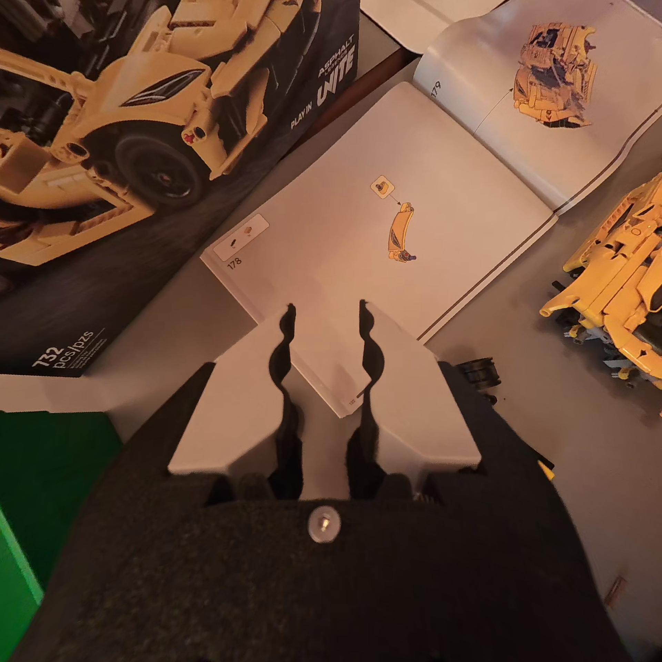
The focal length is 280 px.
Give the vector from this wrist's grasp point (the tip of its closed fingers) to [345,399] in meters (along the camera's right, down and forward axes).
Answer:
(0.012, 0.071, 0.075)

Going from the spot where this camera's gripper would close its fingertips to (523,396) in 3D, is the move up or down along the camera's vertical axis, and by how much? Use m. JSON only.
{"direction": "down", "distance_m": 0.070}

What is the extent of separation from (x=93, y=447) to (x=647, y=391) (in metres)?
0.441

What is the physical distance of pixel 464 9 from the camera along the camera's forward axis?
0.969 ft

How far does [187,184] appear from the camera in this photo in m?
0.200

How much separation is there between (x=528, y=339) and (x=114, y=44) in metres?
0.326

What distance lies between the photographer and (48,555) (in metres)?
0.130

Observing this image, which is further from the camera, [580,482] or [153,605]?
[580,482]

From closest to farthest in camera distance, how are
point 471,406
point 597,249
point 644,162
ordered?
point 471,406, point 597,249, point 644,162

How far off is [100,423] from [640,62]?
616mm

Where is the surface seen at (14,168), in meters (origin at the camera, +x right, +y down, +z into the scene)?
(-0.143, -0.073, 0.125)

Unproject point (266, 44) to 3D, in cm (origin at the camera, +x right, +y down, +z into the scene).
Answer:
(-4.3, -18.9, 18.4)

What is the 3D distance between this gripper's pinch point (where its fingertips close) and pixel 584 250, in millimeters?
246

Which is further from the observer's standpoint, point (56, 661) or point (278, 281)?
point (278, 281)

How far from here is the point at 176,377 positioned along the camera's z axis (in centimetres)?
23.6

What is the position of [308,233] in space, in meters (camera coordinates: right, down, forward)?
(-0.021, -0.089, 0.254)

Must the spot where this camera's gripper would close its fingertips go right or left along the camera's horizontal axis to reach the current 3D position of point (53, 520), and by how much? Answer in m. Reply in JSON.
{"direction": "left", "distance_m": 0.143}

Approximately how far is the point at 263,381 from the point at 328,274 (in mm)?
176

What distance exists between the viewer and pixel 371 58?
0.949 feet

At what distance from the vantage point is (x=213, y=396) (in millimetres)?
80

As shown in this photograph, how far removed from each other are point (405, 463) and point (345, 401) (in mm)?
164

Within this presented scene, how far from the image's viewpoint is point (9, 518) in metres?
0.127

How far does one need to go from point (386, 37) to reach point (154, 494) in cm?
42.8

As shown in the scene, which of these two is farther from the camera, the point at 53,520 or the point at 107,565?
the point at 53,520

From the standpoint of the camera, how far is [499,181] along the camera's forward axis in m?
0.247

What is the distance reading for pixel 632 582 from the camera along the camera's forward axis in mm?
213

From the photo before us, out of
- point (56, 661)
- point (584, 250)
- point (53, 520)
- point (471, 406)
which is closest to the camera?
point (56, 661)
